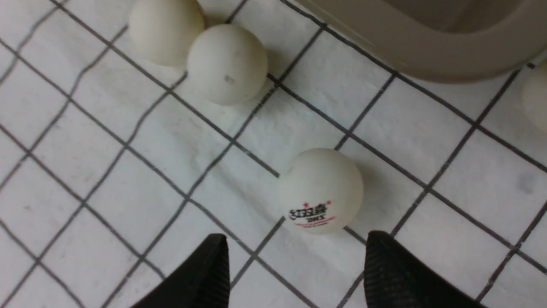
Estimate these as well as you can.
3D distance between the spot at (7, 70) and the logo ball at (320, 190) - 0.212 m
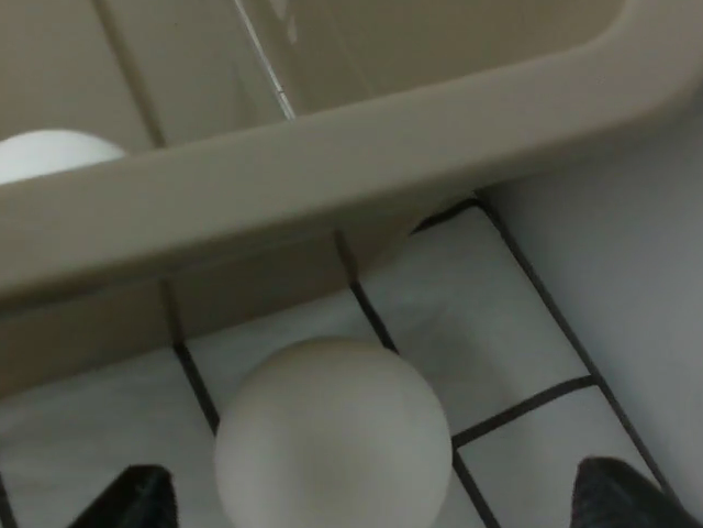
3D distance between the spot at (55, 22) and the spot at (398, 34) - 0.084 m
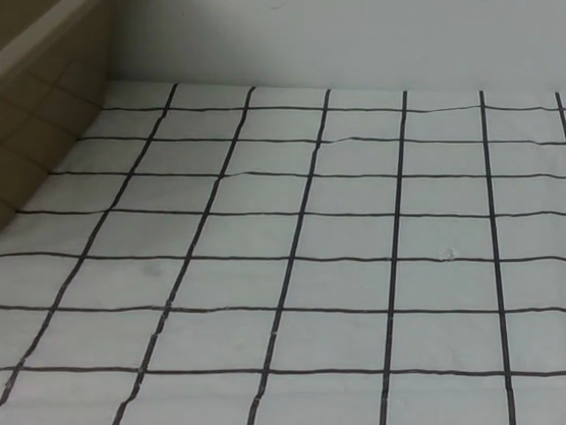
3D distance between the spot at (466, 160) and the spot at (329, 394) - 0.200 m
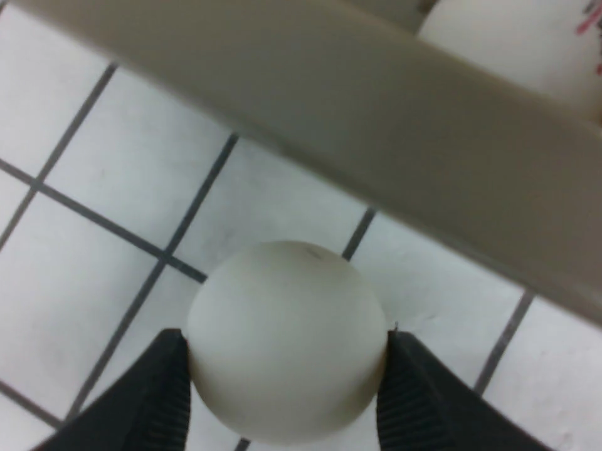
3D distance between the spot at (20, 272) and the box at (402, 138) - 0.122 m
